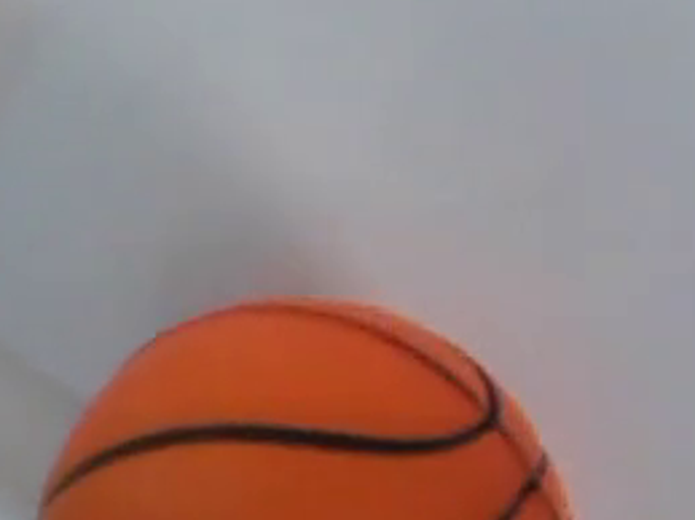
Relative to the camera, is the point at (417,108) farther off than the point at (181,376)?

yes

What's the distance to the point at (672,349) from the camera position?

16.6 cm

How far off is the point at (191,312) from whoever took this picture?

17.5 cm

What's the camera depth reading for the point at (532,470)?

13.1 cm

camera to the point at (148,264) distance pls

17.5 cm

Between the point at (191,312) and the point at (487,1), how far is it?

5.6 cm

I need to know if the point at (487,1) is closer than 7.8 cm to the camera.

no

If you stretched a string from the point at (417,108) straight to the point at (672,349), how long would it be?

4.3 cm

